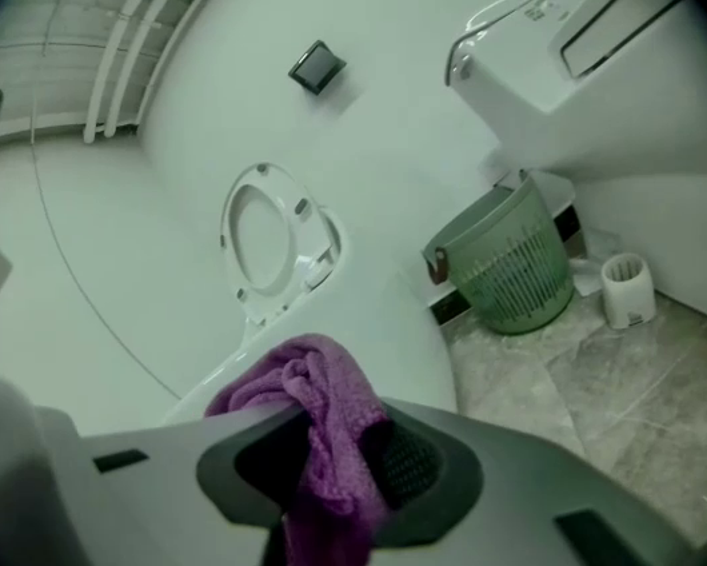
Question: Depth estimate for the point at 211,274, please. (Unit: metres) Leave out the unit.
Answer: 1.010

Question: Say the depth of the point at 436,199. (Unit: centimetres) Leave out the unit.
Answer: 64.5

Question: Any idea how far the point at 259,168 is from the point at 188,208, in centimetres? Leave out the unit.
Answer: 96.1

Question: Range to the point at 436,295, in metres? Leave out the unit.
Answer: 0.737

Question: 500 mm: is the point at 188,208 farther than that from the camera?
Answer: yes

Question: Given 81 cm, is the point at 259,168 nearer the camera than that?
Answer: yes

